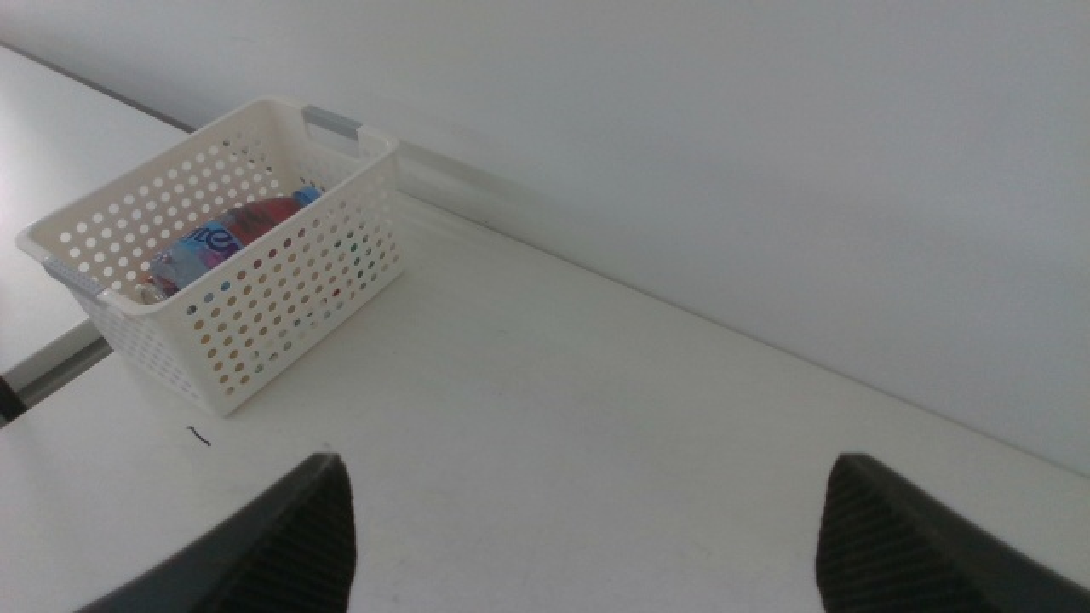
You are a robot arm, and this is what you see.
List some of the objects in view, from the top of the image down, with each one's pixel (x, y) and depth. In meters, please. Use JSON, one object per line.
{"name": "plastic bottle", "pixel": [203, 249], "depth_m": 0.639}
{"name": "white plastic basket", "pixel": [232, 331], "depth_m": 0.614}

